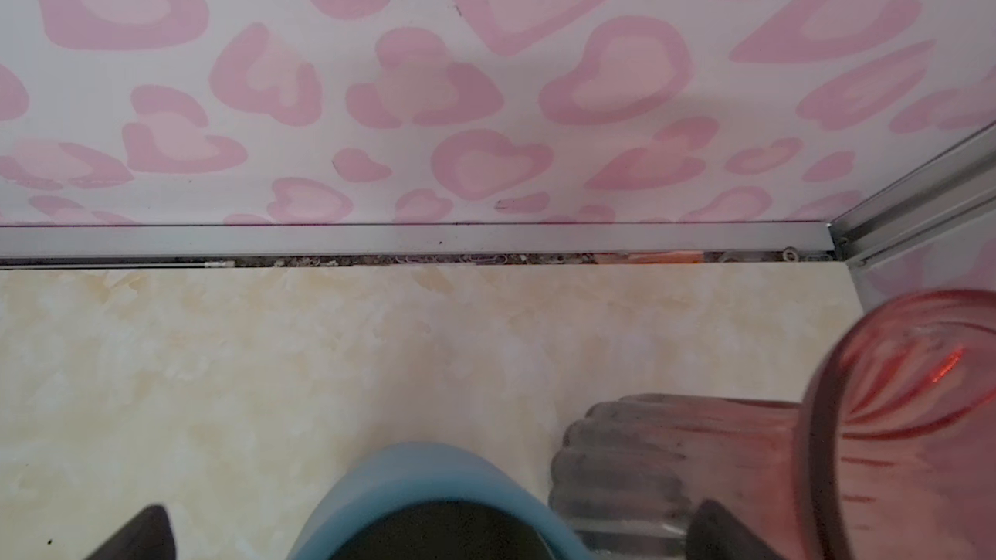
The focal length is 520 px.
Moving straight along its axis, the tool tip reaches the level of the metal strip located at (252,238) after 260 millimetres.
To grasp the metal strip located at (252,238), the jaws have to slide left.
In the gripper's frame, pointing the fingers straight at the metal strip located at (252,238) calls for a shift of 119 millimetres left and 74 millimetres down.
